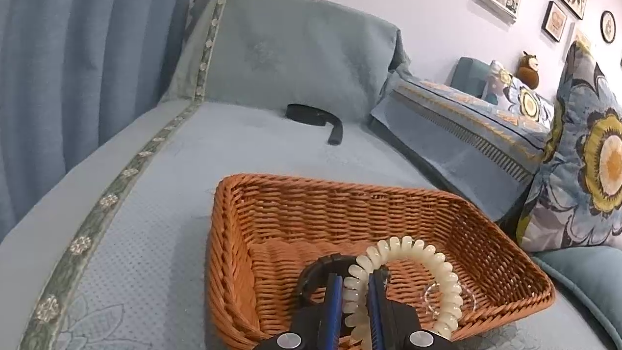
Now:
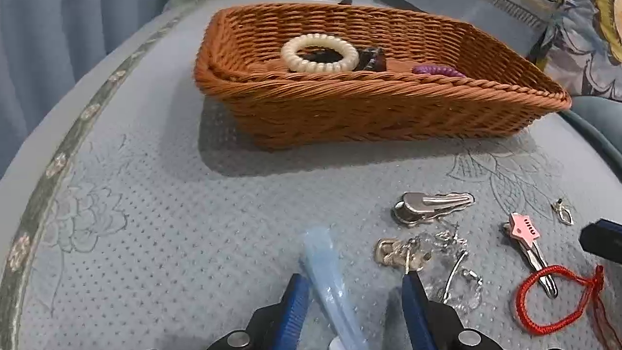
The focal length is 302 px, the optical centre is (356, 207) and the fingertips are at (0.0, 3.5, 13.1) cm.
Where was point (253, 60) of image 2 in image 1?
[252, 237]
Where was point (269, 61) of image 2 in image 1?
[268, 240]
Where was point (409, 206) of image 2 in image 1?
out of view
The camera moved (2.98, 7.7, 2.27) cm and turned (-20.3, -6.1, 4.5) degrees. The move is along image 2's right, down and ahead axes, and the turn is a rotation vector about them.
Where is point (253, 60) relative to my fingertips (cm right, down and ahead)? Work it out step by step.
In image 1: (252, 237)
Lens distortion: too large to triangulate
Depth by eye ≈ 25.2 cm
Right of the camera ≈ -9.9 cm
Down from the camera ≈ -14.0 cm
Offset = (right, down, depth) − fingertips = (-9.9, -14.0, 25.2) − (0.0, 3.5, 13.1) = (-9.9, -17.5, 12.1) cm
Is that point where the fingertips would close? no
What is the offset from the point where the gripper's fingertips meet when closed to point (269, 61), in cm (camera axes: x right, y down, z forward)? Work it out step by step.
In image 1: (268, 240)
Lens distortion: too large to triangulate
Depth by eye ≈ 26.1 cm
Right of the camera ≈ -8.5 cm
Down from the camera ≈ -14.2 cm
Offset = (right, down, depth) − fingertips = (-8.5, -14.2, 26.1) − (0.0, 3.5, 13.1) = (-8.5, -17.7, 13.0) cm
Is that point where the fingertips would close? no
